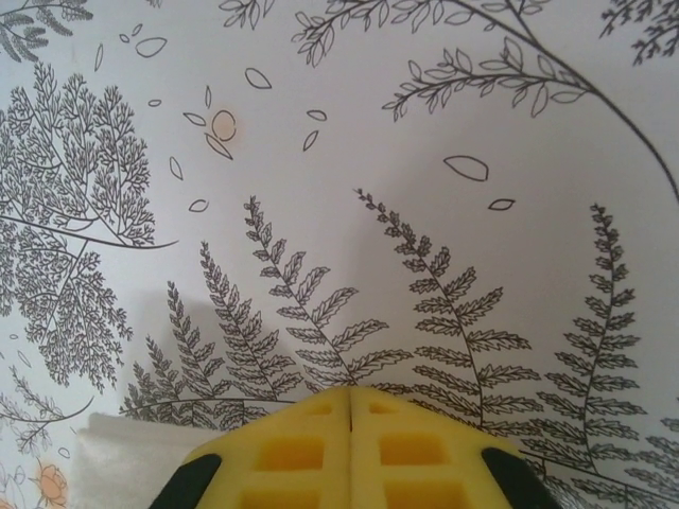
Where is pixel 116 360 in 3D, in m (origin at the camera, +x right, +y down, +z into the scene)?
(-0.073, 0.034, 0.132)

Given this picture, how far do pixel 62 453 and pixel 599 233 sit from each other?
190mm

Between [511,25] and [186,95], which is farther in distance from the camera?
[186,95]

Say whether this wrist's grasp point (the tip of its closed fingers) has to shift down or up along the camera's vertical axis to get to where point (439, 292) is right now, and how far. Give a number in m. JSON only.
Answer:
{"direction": "up", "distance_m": 0.027}

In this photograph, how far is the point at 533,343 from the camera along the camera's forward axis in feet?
0.249

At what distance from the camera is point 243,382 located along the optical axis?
109 millimetres

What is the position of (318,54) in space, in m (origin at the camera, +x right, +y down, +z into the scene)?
(-0.005, -0.042, 0.086)

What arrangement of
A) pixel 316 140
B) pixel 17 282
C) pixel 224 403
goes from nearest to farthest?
1. pixel 316 140
2. pixel 224 403
3. pixel 17 282

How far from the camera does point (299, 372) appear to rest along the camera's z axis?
0.100 m

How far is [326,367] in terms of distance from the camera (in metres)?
0.097

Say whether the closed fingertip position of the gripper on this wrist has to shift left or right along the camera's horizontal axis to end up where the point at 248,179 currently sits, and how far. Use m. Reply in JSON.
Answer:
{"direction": "left", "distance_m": 0.024}

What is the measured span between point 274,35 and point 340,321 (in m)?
0.065

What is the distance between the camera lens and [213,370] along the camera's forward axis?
0.371 feet

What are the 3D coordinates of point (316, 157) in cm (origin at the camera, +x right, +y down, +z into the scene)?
(-0.6, -2.1, 9.0)

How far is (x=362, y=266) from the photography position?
0.292 ft

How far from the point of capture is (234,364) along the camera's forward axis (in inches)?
4.30

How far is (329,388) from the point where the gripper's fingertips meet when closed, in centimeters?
0.9

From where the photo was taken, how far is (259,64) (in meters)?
0.093

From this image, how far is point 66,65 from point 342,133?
0.096m

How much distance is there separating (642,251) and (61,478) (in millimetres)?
202

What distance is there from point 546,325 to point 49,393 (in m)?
0.172

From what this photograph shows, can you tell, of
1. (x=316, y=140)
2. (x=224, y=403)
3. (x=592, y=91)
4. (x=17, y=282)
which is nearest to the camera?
(x=592, y=91)

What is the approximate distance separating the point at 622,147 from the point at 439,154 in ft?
0.097

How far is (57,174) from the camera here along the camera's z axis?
132mm

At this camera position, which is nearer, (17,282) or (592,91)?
(592,91)

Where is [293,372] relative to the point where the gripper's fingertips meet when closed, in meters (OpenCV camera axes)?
(-0.014, -0.006, 0.007)

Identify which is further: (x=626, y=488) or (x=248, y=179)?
(x=248, y=179)
